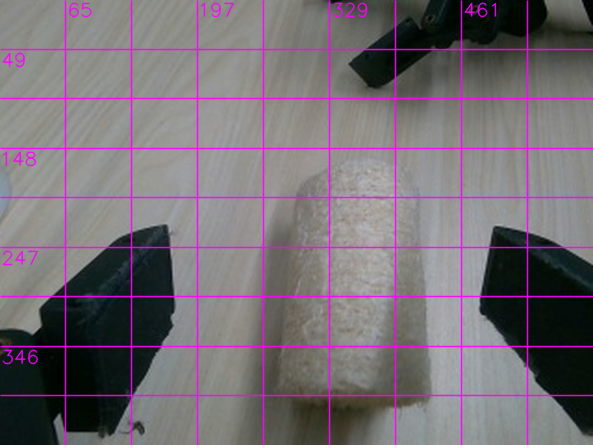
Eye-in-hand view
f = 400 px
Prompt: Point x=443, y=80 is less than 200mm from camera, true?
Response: no

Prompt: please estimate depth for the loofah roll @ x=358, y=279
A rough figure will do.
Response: 122mm

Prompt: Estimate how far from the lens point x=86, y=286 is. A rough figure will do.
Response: 68mm

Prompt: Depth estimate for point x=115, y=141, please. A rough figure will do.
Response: 207mm

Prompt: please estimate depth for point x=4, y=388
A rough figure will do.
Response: 53mm

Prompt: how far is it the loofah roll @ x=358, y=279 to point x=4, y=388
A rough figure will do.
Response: 90mm

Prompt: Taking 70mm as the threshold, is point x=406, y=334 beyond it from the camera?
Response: yes

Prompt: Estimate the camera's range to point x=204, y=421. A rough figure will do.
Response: 141mm

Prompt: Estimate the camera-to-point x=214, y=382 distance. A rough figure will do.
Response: 148mm

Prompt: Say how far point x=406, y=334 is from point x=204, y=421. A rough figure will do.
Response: 78mm

